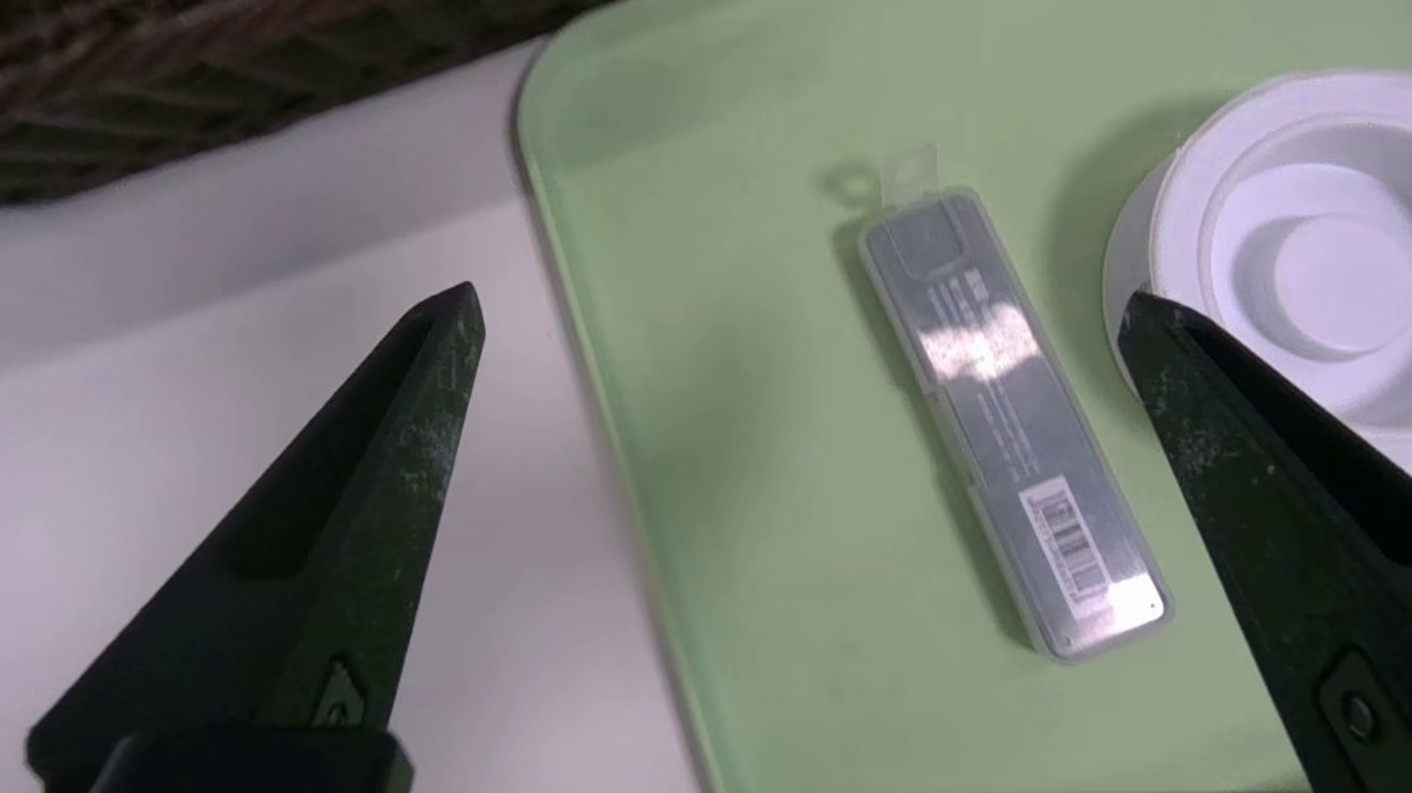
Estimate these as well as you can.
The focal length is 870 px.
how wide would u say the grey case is 34 mm
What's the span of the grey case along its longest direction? 124 mm
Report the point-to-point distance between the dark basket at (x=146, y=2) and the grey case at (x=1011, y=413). 214 mm
